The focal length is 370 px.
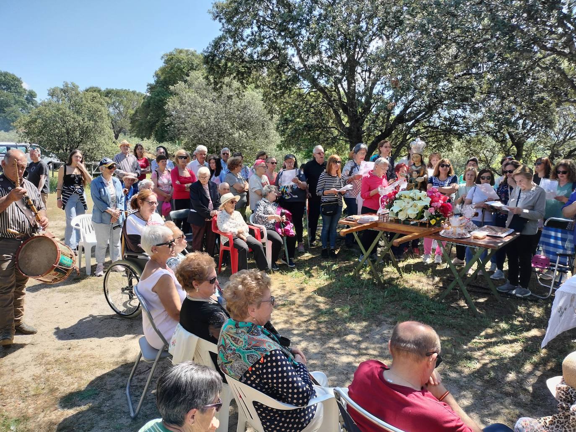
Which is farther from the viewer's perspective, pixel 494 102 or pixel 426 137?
pixel 426 137

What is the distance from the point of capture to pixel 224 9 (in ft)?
33.9

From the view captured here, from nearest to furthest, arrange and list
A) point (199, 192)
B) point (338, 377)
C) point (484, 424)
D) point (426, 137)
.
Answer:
point (484, 424) → point (338, 377) → point (199, 192) → point (426, 137)

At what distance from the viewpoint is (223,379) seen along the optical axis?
8.67ft

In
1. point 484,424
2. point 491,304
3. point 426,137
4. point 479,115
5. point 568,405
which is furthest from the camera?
point 426,137

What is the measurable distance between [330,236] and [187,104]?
18.0 metres

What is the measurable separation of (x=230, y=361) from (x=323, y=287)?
3.67 meters

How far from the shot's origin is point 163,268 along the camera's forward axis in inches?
128

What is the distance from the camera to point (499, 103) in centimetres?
718

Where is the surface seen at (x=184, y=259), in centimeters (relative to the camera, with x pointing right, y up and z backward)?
(-76, -32, -274)

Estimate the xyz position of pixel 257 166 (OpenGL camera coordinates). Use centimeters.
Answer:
(-58, 94, -697)

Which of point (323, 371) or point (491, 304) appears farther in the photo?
point (491, 304)

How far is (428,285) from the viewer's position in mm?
5547

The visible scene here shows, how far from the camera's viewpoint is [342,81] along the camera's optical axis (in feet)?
33.0

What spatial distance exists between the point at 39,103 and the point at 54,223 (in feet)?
43.0

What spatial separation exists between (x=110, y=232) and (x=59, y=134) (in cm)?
1496

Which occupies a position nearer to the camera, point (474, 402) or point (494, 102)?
point (474, 402)

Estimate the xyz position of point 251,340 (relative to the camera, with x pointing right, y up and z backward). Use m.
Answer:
(-0.20, -0.67, -2.01)

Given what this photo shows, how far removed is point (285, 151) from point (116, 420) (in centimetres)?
2017

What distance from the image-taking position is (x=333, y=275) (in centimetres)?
598

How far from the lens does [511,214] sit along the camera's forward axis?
206 inches

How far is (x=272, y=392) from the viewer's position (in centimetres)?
197

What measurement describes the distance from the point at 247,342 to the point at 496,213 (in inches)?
212
